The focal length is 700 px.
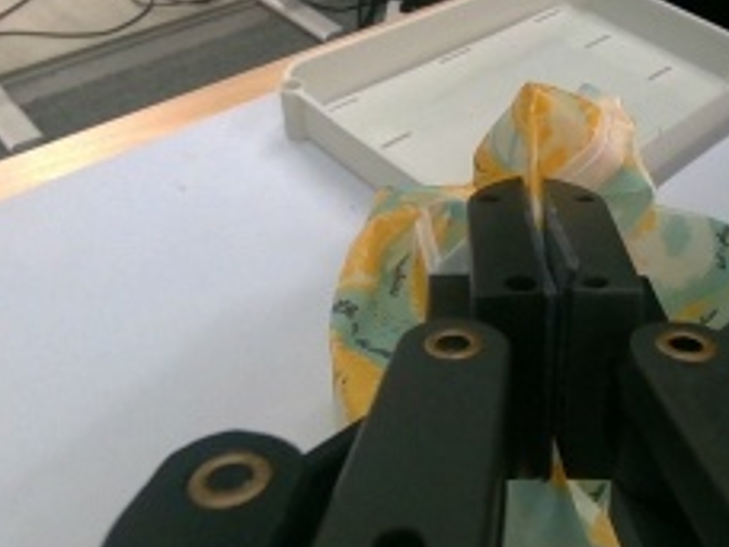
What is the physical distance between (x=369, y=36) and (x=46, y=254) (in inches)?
9.75

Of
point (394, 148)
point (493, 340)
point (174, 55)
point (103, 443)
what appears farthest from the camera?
point (174, 55)

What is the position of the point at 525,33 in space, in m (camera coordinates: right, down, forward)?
(0.135, -0.202, 0.564)

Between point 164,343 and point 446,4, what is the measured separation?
0.335 meters

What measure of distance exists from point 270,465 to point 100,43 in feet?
6.362

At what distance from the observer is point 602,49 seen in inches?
21.60

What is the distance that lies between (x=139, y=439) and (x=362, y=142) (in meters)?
0.197

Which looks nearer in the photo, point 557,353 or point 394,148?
point 557,353

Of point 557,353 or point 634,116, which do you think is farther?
point 634,116

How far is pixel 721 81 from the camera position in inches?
20.01

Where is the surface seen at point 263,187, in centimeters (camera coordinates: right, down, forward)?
(-5.9, -5.3, 43.5)

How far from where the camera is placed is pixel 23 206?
0.423m

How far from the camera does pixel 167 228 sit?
16.17 inches

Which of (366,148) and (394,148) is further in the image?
(394,148)

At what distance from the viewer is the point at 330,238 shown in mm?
405

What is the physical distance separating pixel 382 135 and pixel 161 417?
23.2cm

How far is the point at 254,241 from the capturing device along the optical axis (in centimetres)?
40.3

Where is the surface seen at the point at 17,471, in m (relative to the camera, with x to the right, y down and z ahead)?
(-0.139, 0.080, 0.311)

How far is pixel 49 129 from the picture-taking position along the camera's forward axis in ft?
5.087

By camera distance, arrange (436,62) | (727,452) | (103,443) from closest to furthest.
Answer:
(727,452)
(103,443)
(436,62)

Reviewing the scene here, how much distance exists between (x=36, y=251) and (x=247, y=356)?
0.450ft

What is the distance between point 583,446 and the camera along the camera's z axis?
0.280ft

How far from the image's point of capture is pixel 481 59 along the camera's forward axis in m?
0.539
